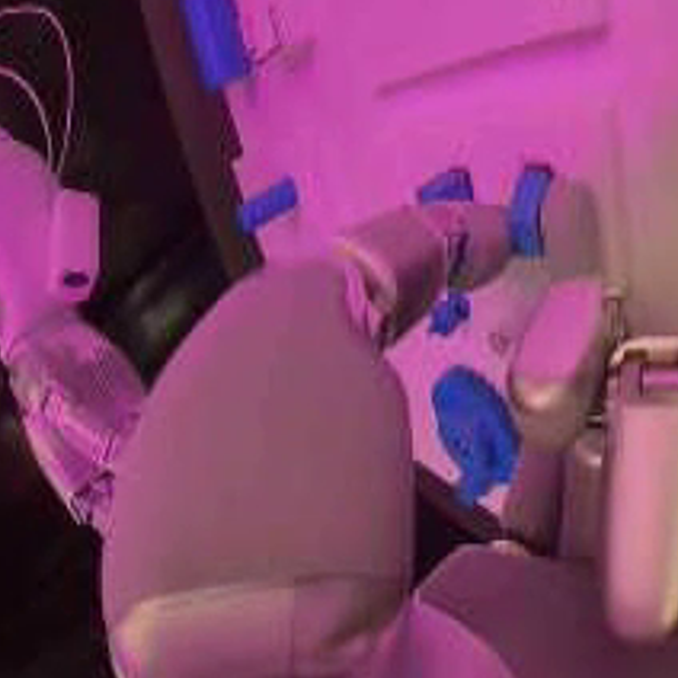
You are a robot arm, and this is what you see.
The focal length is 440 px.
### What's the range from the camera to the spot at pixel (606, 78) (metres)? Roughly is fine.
0.09

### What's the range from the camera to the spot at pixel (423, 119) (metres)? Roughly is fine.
0.16

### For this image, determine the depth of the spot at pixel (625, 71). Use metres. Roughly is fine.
0.08

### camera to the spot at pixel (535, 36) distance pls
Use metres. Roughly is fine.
0.10

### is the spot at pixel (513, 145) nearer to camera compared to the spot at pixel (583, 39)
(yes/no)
no

